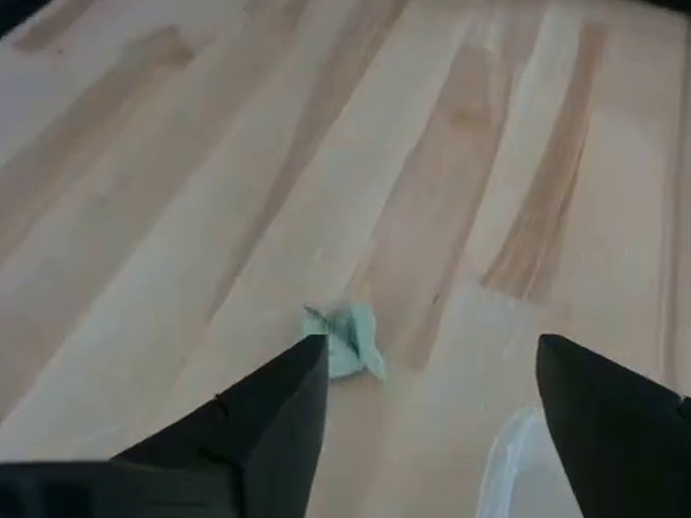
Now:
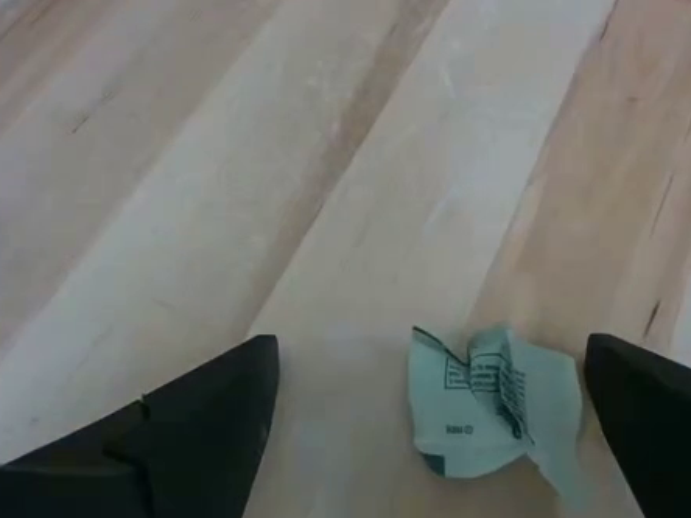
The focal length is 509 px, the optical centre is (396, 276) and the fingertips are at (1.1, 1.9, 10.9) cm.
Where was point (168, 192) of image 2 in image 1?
[161, 245]
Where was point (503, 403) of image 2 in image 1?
[351, 341]
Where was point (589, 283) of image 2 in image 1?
[402, 285]
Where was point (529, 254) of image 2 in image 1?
[371, 271]
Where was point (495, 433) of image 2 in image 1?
[347, 355]
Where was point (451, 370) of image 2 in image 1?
[325, 326]
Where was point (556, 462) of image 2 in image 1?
[380, 371]
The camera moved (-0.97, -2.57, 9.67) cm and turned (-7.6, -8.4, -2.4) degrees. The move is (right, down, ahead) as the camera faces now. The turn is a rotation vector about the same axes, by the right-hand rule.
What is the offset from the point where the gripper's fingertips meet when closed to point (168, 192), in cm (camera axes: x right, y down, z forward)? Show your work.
In image 1: (161, 245)
Lens distortion: small
With the camera's turn undone = (161, 245) rotated by (7.6, 8.4, 2.4) degrees = (246, 172)
Parallax in x = 246 − 168 = 78 px
Pixels from centre = 246 − 396 = -150 px
Depth = (focal length × move right − pixels from centre × move ahead) / parallax = (509 × (-0.97) − (-150) × 9.67) / 78 = (-493.73 − (-1450.5)) / 78 = 956.77 / 78 = 12.3 cm
Right of the camera = (x − centre x) × depth / focal length = (168 − 396) × 12.3 / 509 = -5.5 cm
Down from the camera = (y − centre y) × depth / focal length = (192 − 276) × 12.3 / 509 = -2.0 cm
Offset = (right, down, depth) − fingertips = (-5.5, -2.0, 12.3) − (1.1, 1.9, 10.9) = (-6.6, -3.9, 1.4) cm
Between the fingers? no
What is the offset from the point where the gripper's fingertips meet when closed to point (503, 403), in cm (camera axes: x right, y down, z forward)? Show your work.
In image 1: (351, 341)
Lens distortion: small
With the camera's turn undone = (351, 341) rotated by (7.6, 8.4, 2.4) degrees = (425, 273)
Parallax in y = 273 − 403 = -130 px
Pixels from centre = 273 − 276 = -3 px
Depth = (focal length × move down − pixels from centre × move ahead) / parallax = (509 × (-2.57) − (-3) × 9.67) / (-130) = (-1308.13 − (-29.01)) / (-130) = -1279.12 / (-130) = 9.8 cm
Right of the camera = (x − centre x) × depth / focal length = (503 − 396) × 9.8 / 509 = 2.1 cm
Down from the camera = (y − centre y) × depth / focal length = (403 − 276) × 9.8 / 509 = 2.4 cm
Offset = (right, down, depth) − fingertips = (2.1, 2.4, 9.8) − (1.1, 1.9, 10.9) = (1.0, 0.5, -1.1) cm
Between the fingers? yes
